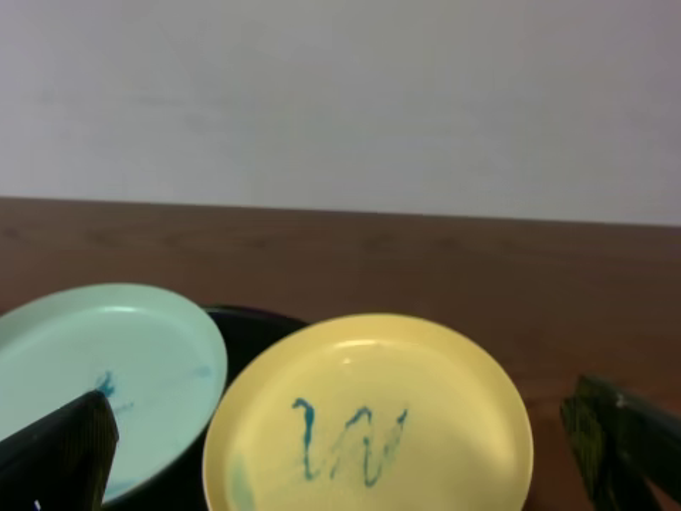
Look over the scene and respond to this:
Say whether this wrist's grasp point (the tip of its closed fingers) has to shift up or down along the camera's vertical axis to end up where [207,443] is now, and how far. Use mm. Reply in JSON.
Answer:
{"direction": "down", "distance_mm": 77}

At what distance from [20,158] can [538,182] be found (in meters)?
0.699

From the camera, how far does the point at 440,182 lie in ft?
2.035

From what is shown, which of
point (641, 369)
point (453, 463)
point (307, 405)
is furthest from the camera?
point (641, 369)

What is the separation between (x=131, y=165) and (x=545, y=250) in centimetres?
54.4

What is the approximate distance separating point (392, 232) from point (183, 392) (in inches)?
13.72

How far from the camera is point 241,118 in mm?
583

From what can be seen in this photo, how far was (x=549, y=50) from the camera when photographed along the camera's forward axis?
0.544 metres

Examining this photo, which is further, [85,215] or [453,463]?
[85,215]

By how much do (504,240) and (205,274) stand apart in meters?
0.362

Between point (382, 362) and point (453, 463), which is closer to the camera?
point (453, 463)

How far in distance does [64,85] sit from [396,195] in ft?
1.471

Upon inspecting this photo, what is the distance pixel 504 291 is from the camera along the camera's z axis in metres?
0.474

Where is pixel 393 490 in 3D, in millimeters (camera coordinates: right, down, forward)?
(29, 127, 250)

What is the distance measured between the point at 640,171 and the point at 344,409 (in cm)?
54.3

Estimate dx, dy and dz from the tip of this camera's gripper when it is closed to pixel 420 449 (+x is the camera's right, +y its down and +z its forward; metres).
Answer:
(0.049, 0.078, 0.172)

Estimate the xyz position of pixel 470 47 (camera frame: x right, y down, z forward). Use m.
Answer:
(0.153, -0.246, 0.544)

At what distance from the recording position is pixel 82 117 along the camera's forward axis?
1.910 feet

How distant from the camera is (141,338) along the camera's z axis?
352 millimetres

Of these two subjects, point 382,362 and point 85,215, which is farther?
point 85,215

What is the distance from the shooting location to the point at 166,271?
48.2 centimetres

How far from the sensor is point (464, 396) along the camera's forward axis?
0.290 m

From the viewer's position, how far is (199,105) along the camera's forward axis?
0.577 metres

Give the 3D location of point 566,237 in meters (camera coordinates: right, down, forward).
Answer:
(0.289, -0.023, 0.593)

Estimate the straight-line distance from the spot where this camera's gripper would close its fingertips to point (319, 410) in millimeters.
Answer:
216

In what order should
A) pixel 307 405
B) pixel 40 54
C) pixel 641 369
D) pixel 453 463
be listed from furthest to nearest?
pixel 40 54 → pixel 641 369 → pixel 307 405 → pixel 453 463

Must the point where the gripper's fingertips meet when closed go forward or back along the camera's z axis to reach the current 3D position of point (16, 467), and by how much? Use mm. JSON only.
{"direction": "back", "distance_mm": 28}
